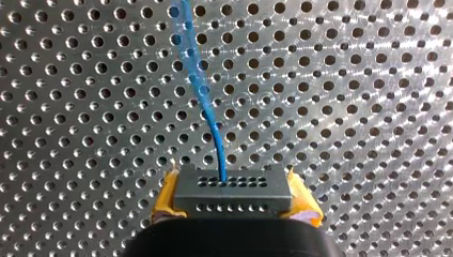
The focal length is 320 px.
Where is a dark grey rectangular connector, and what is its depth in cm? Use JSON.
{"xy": [253, 195], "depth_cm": 11.0}
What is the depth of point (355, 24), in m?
0.247
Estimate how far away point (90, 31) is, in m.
0.248
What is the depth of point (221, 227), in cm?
8.0
